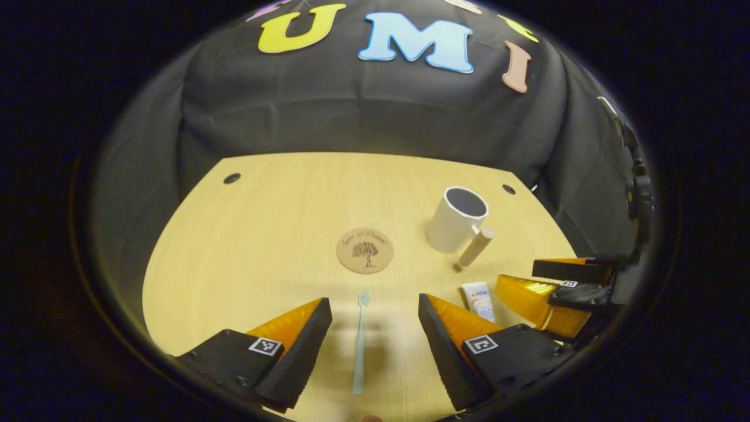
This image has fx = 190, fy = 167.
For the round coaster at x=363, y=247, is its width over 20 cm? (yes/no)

no

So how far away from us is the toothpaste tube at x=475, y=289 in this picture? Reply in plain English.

24.2 cm.

